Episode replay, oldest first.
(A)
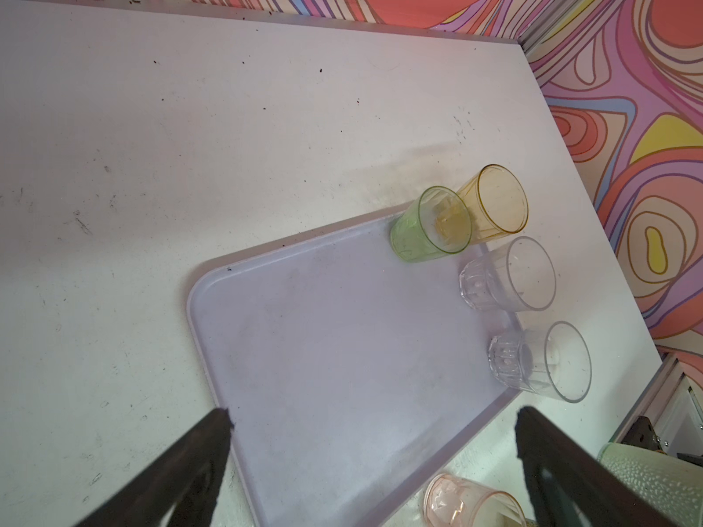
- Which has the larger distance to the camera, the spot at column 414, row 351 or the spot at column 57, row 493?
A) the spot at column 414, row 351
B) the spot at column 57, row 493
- A
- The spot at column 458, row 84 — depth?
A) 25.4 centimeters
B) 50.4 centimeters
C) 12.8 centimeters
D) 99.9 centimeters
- B
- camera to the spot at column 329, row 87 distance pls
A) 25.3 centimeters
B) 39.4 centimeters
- B
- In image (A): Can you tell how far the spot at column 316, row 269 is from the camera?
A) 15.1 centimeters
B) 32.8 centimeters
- B
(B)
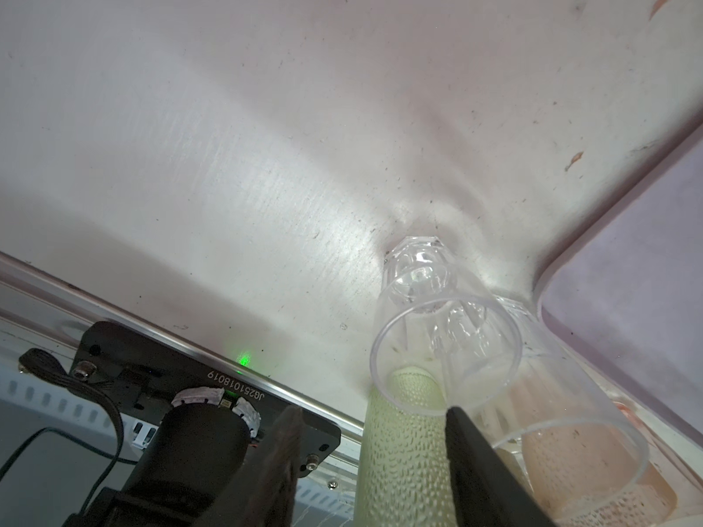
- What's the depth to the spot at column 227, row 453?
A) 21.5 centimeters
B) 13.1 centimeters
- A
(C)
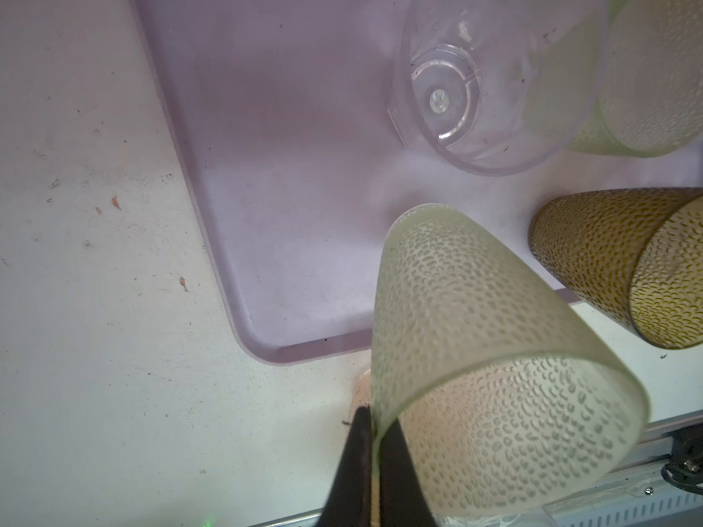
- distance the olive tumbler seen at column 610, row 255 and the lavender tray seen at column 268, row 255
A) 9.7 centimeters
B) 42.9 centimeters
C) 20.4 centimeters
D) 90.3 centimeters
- C
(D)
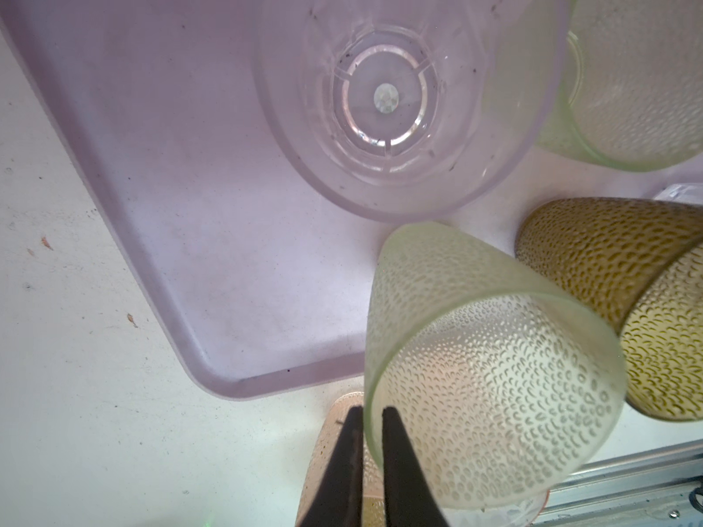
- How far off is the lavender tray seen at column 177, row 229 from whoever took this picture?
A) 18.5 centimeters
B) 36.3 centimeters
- A
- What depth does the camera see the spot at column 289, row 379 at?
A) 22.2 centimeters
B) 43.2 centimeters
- A
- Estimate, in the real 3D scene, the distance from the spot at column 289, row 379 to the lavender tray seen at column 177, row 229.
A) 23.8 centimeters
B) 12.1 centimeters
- B
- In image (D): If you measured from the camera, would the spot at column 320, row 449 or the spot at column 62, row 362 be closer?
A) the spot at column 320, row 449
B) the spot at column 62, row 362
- A
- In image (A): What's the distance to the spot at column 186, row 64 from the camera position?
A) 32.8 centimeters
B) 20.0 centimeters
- A
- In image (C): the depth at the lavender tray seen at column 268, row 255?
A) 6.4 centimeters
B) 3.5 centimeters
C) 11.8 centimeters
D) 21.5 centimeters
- D
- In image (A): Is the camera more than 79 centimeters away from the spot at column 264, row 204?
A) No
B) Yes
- A
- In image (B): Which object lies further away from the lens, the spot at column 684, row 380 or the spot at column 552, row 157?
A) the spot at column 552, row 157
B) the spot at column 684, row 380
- B
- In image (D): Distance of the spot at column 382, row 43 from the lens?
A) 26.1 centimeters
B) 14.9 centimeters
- B
